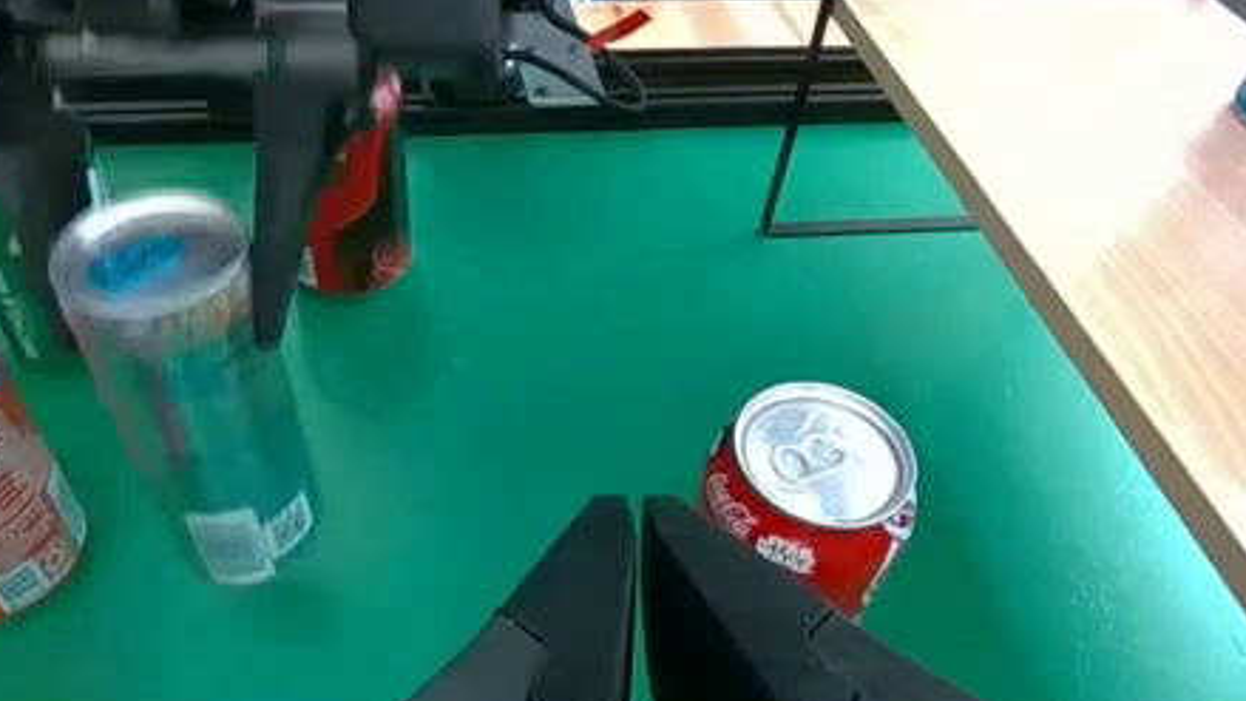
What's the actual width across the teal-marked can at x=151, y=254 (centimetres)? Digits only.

4.8

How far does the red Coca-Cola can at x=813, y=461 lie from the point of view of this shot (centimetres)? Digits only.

27.1

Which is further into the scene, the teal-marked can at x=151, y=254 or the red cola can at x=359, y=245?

red cola can

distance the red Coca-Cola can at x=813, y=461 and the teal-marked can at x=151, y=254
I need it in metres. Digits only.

0.196

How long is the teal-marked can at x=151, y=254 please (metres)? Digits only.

0.129

